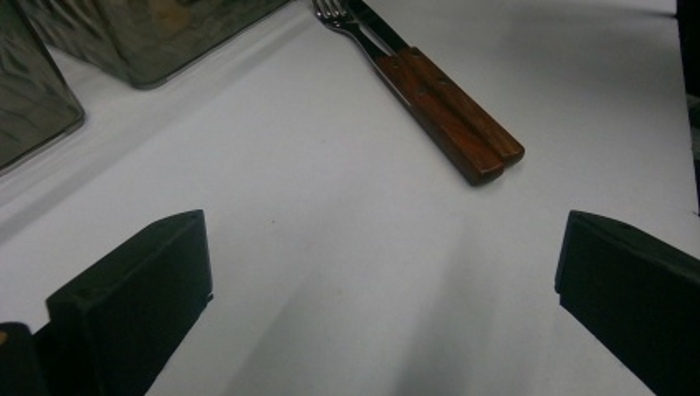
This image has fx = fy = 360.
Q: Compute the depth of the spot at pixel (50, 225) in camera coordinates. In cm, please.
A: The depth is 13.9 cm.
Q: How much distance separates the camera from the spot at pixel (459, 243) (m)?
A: Around 0.150 m.
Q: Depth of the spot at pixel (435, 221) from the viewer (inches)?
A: Roughly 6.1 in from the viewpoint.
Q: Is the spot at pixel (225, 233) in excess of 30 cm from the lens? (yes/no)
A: no
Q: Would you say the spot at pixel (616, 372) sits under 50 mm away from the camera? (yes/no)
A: no
